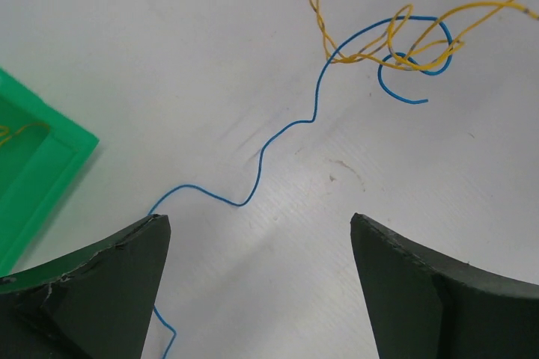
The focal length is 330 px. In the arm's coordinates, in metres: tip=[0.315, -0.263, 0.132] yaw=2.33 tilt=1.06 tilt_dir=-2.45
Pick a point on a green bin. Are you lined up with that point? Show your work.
Green bin: at (22, 200)
Spot straight below the gripper: (238, 231)
Gap right in the image: about -0.143 m
Gap up in the image: about 0.017 m
Image right, in the arm's axes = (cos(yaw), sin(yaw)) = (cos(2.33), sin(2.33)) = (-0.688, 0.725)
Image up, in the arm's axes = (-sin(yaw), cos(yaw)) = (-0.725, -0.688)
Move = gap right * image right + gap up * image up = -0.143 * (-0.688, 0.725) + 0.017 * (-0.725, -0.688) = (0.086, -0.115) m
Target = tip + move = (0.315, -0.263) + (0.086, -0.115) = (0.401, -0.378) m
Distance to move = sqrt(0.086^2 + (-0.115)^2) = 0.144 m
Lined up (within 0.02 m)? 0.144 >= 0.02, so no
